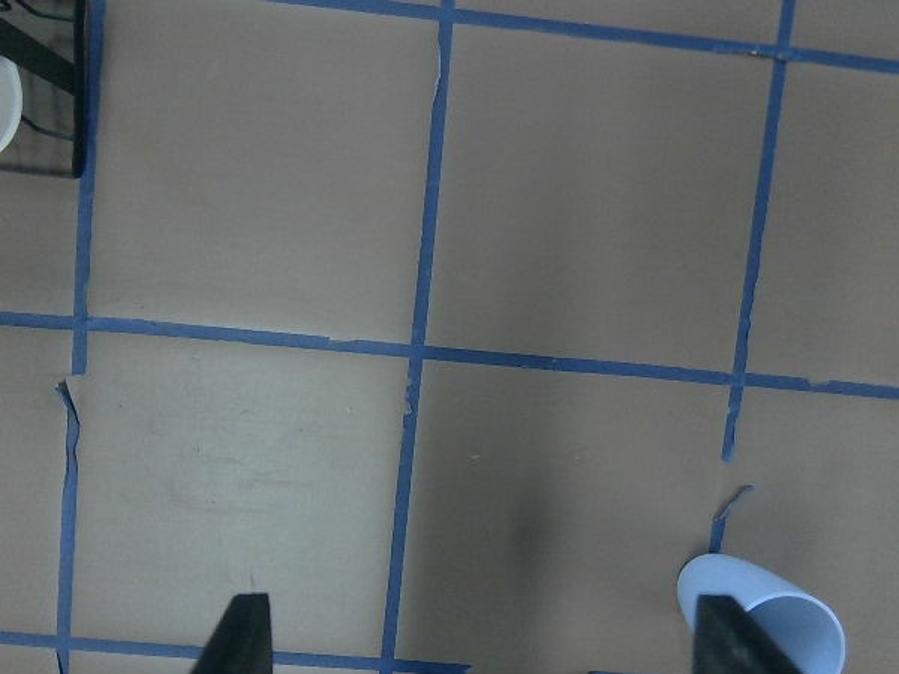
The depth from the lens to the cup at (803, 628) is 461 millimetres.
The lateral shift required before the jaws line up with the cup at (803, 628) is 241 millimetres to the right.
